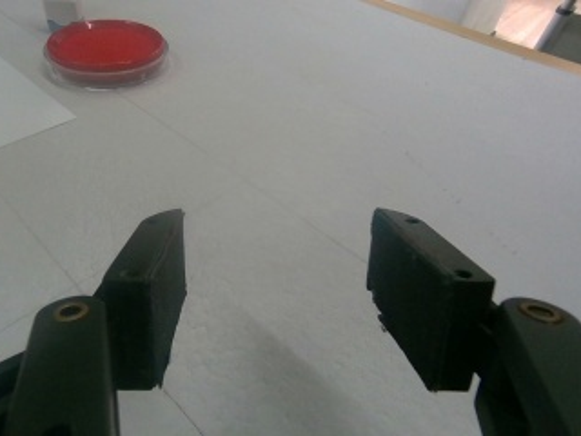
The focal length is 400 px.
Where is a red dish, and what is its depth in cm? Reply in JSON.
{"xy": [102, 51], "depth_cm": 25.5}
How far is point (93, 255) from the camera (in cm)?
15.8
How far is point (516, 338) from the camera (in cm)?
6.0
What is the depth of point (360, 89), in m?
0.271
